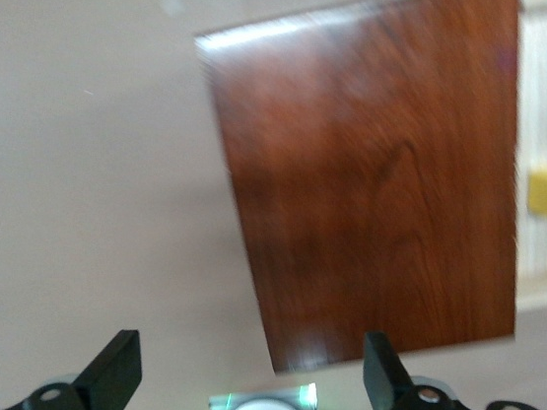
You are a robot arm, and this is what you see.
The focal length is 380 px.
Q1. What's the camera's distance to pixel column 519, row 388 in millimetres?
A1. 668mm

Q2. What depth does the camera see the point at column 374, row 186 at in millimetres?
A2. 346mm

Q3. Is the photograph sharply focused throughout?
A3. No, the photograph appears somewhat soft and blurry.

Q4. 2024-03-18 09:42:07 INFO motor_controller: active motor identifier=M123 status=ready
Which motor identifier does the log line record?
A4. The log line records the motor identifier M123.

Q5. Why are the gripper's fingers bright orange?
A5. They are black, not orange.

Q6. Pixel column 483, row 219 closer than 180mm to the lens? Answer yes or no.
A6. no

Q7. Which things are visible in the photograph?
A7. The photograph shows a brown wood-grain panel or block, two black gripper fingers, a pale surface, a partly visible yellow object and a partly visible object with green at the bottom edge.

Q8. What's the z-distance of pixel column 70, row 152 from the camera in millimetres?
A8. 546mm

